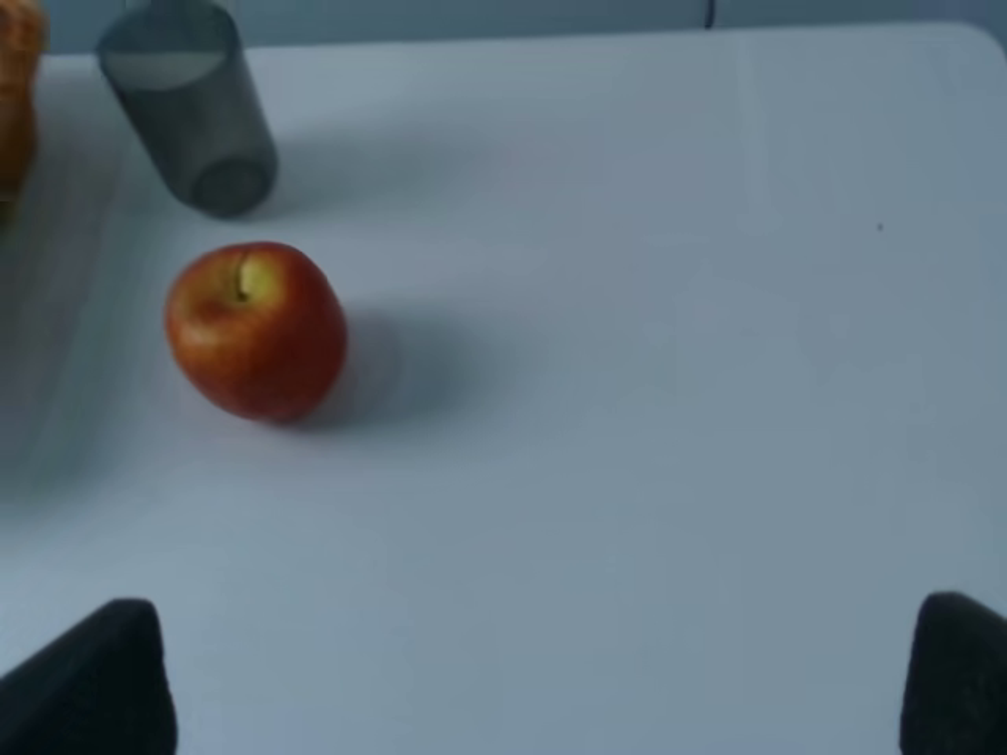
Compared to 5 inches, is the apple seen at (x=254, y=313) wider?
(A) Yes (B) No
B
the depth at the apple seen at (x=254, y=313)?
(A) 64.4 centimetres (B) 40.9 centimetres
B
